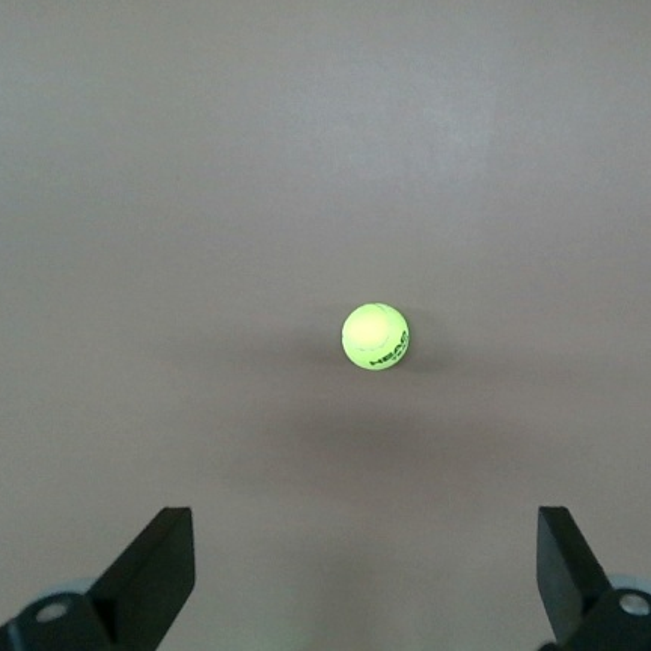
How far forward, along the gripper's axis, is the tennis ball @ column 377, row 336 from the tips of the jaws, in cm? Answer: 39.8
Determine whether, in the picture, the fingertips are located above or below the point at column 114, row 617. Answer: Above
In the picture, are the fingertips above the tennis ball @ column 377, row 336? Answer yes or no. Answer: No
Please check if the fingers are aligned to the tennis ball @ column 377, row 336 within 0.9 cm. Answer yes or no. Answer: No
